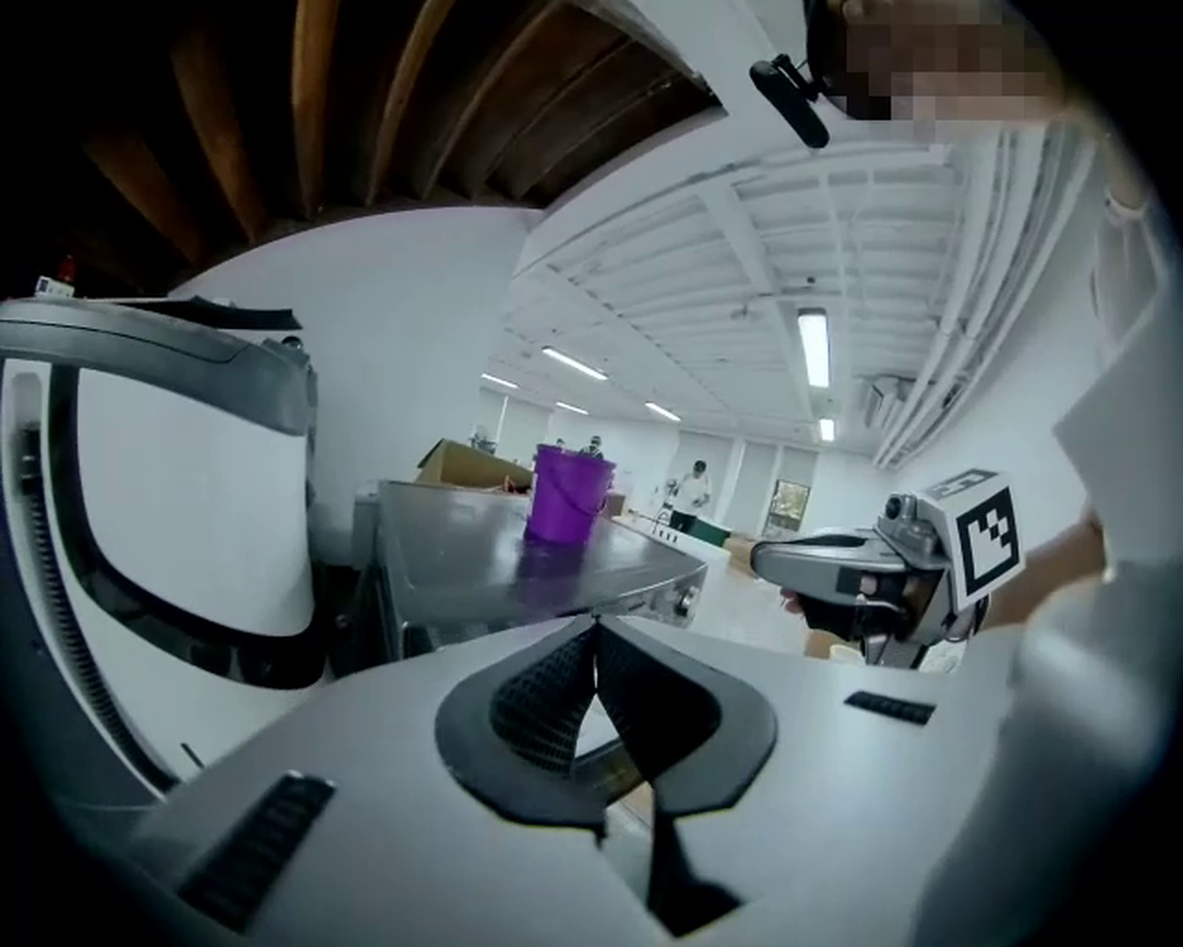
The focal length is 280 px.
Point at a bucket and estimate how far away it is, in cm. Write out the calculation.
Pixel: (568, 496)
Edge pixels: (535, 491), (602, 504)
Apparent size = sqrt((602 - 535)**2 + (504 - 491)**2) = 68 px
Actual size ~ 12.8 cm
Depth = focal length * actual size / apparent size = 280 * 12.8 / 68 = 52.7 cm
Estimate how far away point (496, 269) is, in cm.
138.7
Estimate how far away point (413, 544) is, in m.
0.33
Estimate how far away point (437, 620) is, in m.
0.21
